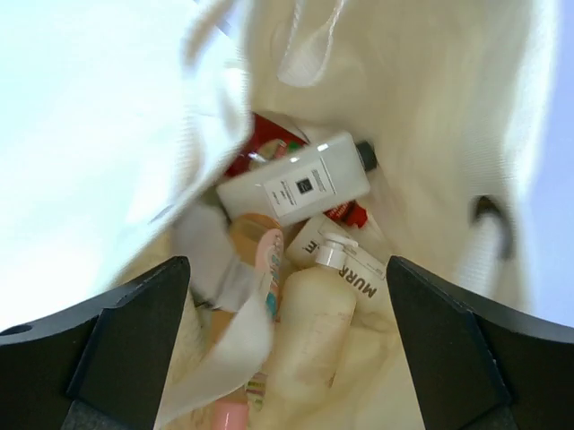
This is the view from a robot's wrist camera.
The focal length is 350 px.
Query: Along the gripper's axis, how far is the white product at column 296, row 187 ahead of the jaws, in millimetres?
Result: 197 millimetres
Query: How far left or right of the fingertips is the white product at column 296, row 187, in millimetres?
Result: right: 9 millimetres
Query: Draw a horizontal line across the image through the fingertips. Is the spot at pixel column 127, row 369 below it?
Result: yes
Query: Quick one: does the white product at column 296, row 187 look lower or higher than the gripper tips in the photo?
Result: higher
